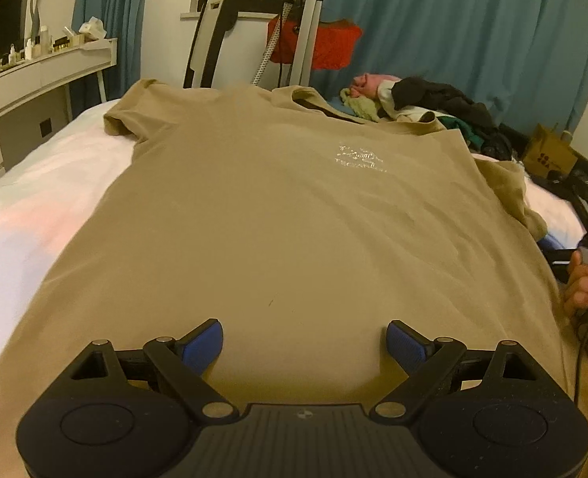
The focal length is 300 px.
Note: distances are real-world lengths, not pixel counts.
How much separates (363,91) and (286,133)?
3.200ft

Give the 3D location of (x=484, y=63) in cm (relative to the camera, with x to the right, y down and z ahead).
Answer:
(95.3, -90.9, 105.6)

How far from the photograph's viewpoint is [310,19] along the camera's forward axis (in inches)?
28.17

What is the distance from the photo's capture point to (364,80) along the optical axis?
3.582 ft

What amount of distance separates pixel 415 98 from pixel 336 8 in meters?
0.606

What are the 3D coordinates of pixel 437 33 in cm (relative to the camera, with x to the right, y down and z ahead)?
(68.0, -101.9, 104.2)

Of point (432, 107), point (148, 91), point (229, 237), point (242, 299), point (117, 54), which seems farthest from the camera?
point (117, 54)

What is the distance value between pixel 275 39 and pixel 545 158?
1.428 meters

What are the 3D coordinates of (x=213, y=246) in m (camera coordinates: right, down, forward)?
(-0.054, 0.005, 0.191)

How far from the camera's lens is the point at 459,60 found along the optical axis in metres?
1.101

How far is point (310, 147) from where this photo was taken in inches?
12.18

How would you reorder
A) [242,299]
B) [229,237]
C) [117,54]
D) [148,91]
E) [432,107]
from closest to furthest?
1. [242,299]
2. [229,237]
3. [148,91]
4. [432,107]
5. [117,54]

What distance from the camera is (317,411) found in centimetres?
5.8

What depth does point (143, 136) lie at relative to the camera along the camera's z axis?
0.957ft

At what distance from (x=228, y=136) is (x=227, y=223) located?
0.455 feet

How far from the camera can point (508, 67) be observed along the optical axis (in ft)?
3.331

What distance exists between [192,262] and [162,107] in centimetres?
27.4

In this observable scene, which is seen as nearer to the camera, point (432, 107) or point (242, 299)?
point (242, 299)

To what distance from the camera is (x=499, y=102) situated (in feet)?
3.723

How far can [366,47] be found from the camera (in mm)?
1153

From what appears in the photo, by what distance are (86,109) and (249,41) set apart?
0.997 meters

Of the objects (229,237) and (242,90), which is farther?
(242,90)

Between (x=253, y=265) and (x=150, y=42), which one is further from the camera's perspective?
(x=150, y=42)
